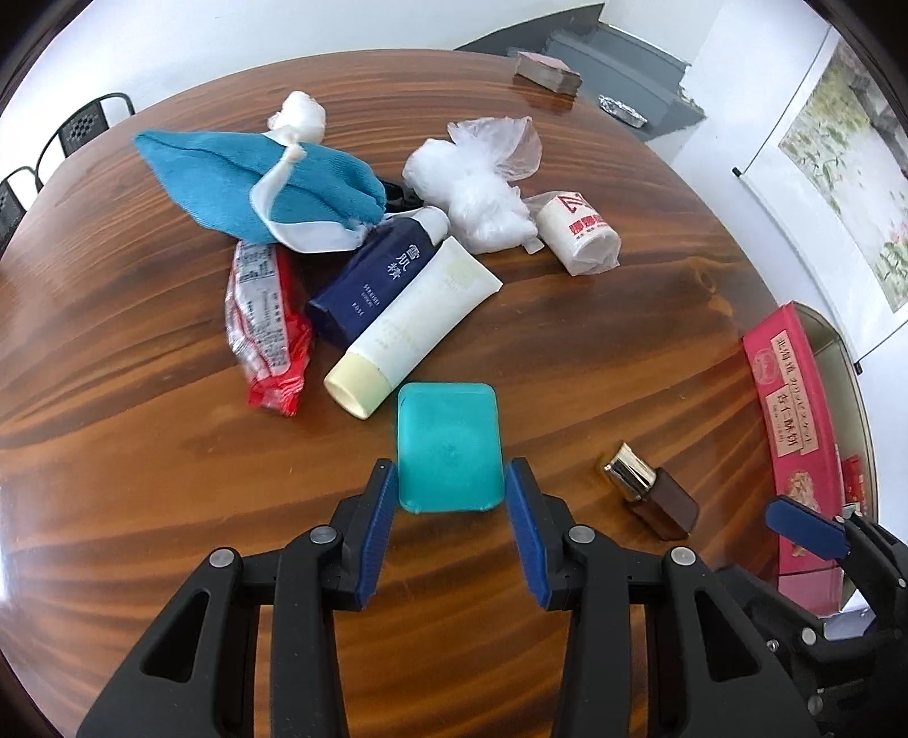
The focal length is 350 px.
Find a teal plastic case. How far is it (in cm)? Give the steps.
Location: (449, 443)
Edges: (447, 382), (451, 511)
Size in the image = √((451 - 447)² + (511 - 382)²) = 129 px
True size ≈ 4.9 cm
Distance = focal length × true size / size in the image = 350 × 4.9 / 129 = 13.3 cm
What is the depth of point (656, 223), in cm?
25.2
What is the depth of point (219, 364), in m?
0.140
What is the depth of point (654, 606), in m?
0.060
